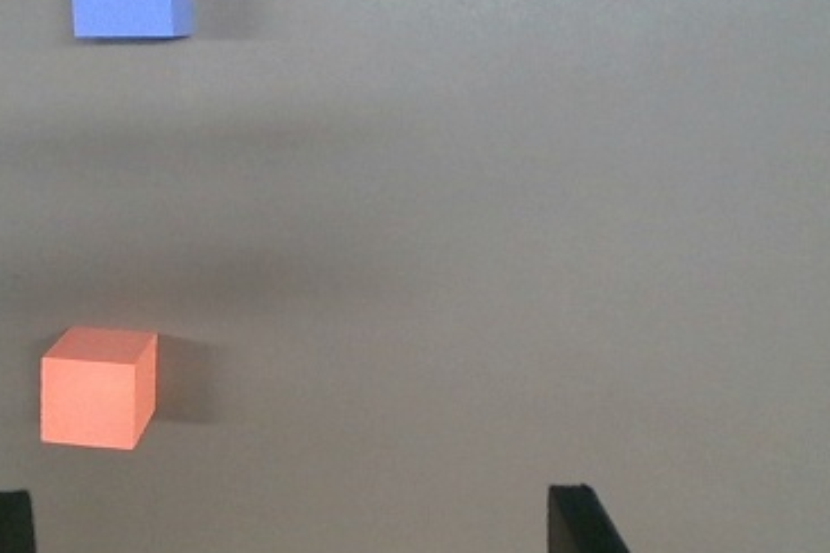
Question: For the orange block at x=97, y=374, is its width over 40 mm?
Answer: yes

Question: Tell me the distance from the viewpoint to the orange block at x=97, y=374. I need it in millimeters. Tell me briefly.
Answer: Along the camera's viewing axis, the orange block at x=97, y=374 is 563 mm out.

